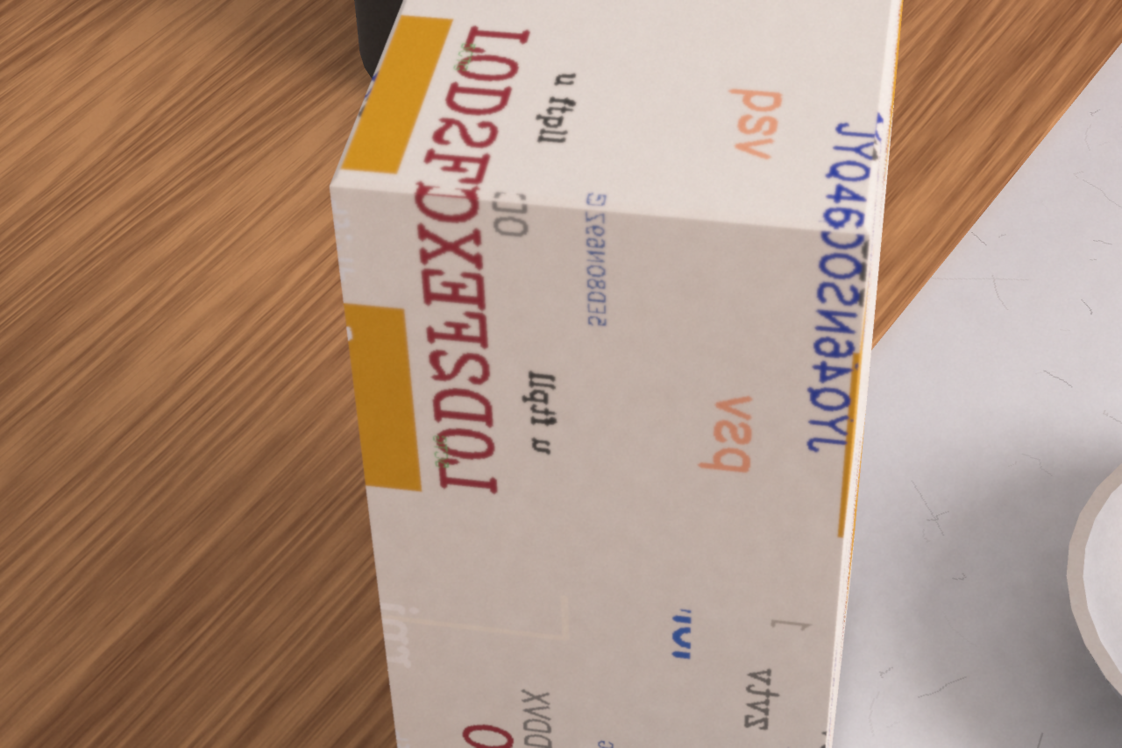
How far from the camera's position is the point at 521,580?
1.039ft

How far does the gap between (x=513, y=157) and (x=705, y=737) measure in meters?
0.102

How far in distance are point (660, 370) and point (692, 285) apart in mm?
15

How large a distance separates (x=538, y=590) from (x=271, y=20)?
1.028ft

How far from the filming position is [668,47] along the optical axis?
0.291 m

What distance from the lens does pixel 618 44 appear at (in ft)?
0.959

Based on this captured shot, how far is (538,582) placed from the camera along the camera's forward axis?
0.316 metres

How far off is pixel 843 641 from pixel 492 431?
16.3 centimetres

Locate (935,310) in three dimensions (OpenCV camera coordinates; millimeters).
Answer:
(84, -14, 510)

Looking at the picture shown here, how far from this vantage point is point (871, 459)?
0.477 metres

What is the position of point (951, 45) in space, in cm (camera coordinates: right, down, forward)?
(9.9, -8.3, 58.1)

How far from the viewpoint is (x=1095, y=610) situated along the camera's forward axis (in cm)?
42.1

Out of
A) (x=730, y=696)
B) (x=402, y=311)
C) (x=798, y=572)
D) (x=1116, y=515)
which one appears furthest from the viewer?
(x=1116, y=515)

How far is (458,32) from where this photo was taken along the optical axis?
0.968ft

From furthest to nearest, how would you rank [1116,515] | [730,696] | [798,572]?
1. [1116,515]
2. [730,696]
3. [798,572]

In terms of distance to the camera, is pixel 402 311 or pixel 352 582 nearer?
pixel 402 311

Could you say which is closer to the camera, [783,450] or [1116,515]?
[783,450]

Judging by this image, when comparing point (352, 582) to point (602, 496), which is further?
point (352, 582)

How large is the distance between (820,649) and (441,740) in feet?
0.209

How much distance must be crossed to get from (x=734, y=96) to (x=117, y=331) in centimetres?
25.7

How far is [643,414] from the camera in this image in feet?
0.954

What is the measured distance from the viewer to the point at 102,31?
59.5cm

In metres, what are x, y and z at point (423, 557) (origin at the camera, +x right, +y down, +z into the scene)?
(-0.019, 0.026, 0.317)
